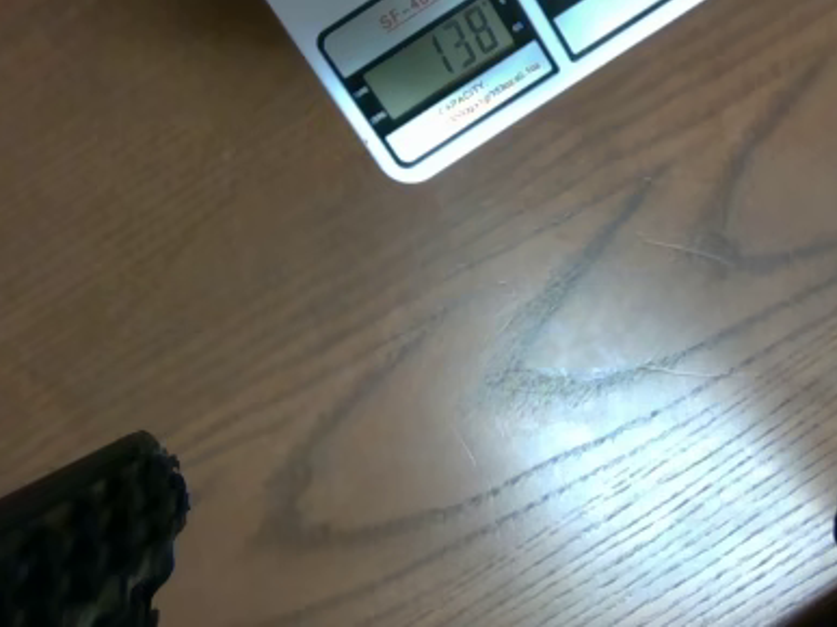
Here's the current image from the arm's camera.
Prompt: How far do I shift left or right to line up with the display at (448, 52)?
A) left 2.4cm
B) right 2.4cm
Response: A) left 2.4cm

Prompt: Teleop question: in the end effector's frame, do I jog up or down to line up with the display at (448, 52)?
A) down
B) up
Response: B) up

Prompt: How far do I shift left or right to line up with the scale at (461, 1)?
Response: left 1.9cm

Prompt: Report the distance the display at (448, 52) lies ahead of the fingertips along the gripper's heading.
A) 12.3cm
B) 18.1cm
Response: B) 18.1cm

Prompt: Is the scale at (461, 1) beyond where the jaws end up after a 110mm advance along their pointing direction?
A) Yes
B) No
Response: A) Yes

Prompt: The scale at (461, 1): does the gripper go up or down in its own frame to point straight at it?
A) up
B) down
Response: A) up

